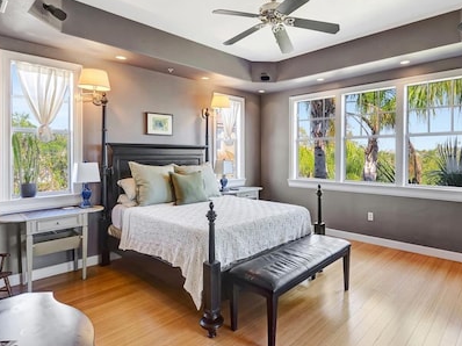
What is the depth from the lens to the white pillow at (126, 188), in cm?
376.1
